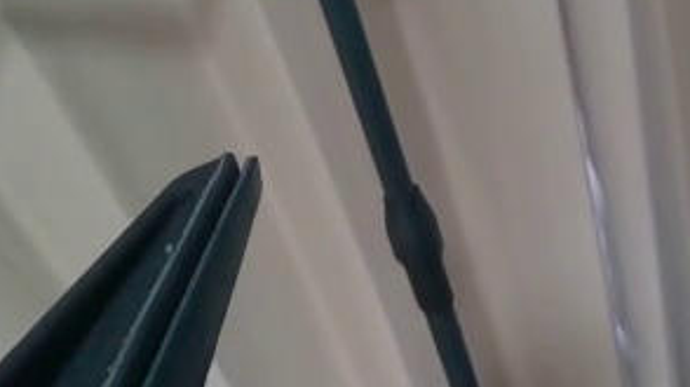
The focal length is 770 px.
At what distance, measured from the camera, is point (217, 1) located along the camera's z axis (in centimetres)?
61.9

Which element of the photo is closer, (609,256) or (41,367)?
(41,367)

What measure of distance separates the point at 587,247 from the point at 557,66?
195mm

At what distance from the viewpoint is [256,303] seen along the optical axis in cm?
77.2

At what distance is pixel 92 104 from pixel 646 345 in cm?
58.2

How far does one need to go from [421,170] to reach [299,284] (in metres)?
0.17

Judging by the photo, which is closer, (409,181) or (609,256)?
(409,181)

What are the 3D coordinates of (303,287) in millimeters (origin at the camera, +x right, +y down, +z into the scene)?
(-38, 93, 783)

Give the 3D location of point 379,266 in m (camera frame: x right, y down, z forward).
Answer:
(0.034, 0.068, 0.730)

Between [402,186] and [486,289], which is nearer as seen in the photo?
[402,186]

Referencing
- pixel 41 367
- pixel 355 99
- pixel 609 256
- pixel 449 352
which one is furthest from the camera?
pixel 609 256

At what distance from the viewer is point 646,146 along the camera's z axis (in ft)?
2.11

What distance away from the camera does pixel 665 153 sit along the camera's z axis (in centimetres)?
68.9

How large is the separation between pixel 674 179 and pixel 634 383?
0.843 feet

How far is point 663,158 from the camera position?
68.7 cm

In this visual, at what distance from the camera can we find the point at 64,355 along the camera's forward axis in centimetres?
11.9

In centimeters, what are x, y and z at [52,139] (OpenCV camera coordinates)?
(-22.4, -4.2, 65.1)

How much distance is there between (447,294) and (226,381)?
0.34 meters

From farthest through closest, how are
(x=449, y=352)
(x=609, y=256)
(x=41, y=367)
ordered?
(x=609, y=256) > (x=449, y=352) > (x=41, y=367)

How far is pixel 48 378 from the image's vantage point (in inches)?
4.57

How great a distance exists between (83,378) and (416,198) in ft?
1.30

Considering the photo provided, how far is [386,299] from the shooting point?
29.43 inches

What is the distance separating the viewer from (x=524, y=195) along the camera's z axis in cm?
71.4
